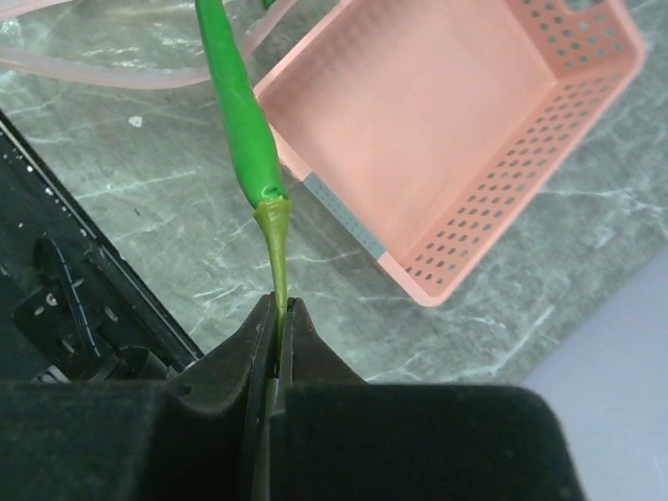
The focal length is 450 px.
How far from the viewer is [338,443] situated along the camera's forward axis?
3.1 centimetres

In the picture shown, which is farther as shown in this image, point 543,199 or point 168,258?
point 543,199

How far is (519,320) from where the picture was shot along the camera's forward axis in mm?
491

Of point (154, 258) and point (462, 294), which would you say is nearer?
point (154, 258)

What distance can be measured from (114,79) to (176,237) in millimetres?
126

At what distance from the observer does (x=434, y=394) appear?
0.034m

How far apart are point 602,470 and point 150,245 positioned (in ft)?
1.371

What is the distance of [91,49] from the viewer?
322mm

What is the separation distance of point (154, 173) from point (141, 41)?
0.101 metres

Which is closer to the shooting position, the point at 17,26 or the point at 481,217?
the point at 17,26

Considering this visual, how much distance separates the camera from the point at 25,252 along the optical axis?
12.56 inches

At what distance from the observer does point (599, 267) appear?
0.523m

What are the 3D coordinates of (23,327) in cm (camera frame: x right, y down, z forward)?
(-23.3, 5.8, 32.0)

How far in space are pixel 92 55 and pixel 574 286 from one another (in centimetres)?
51.6

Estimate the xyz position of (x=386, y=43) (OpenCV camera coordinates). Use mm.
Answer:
(46, -183, 401)

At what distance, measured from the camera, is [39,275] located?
323 mm

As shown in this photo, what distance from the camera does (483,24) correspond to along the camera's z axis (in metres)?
0.433
